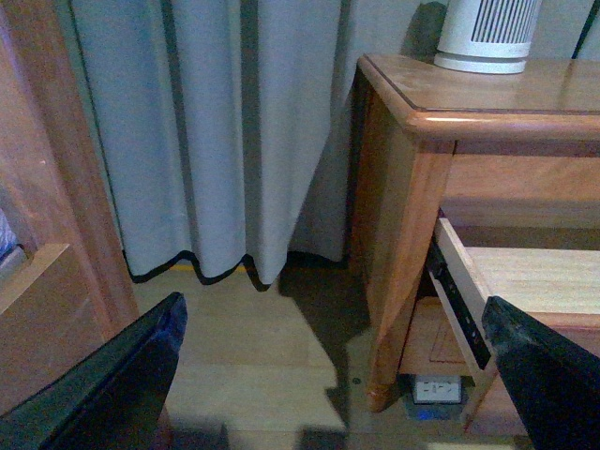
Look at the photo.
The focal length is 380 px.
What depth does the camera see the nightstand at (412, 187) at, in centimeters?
39.0

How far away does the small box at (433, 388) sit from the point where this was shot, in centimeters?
61.5

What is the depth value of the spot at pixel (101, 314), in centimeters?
38.1

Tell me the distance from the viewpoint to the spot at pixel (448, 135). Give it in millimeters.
350

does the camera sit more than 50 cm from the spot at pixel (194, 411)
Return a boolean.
true

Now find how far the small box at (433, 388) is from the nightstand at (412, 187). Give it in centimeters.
39.4

